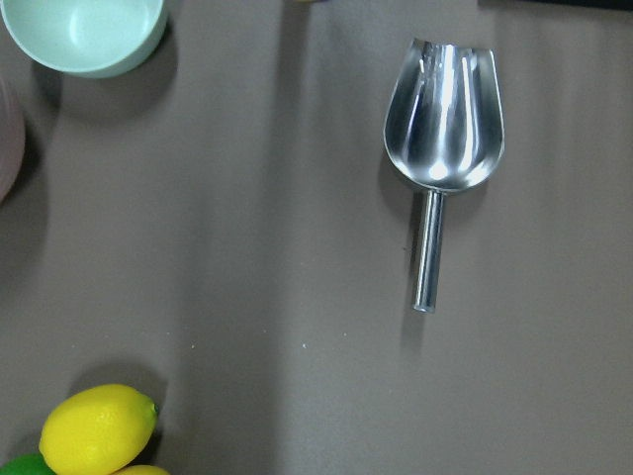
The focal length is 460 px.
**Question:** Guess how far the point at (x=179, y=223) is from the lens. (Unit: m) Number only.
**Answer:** 0.406

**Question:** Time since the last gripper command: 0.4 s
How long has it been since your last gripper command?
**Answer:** It has been 0.4 s since my last gripper command.

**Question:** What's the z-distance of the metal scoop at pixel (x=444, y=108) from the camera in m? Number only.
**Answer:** 0.384

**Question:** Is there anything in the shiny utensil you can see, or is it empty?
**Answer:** It's empty

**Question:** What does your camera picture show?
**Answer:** It shows a metal scoop on a grey-brown surface, with a pale green bowl and some yellow and green fruit-like items near the edges.

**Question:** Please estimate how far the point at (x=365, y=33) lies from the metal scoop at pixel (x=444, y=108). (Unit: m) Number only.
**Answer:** 0.103

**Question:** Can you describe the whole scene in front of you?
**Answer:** I'm looking down at a plain grey-brown surface with a shiny metal scoop lying towards the upper right. A pale mint-green bowl is partly in view at the top left, with part of a pinkish object below it at the left edge. At the bottom left there is a yellow lemon-like fruit next to parts of a green and another yellow item, and a dark object shows at the top right edge.

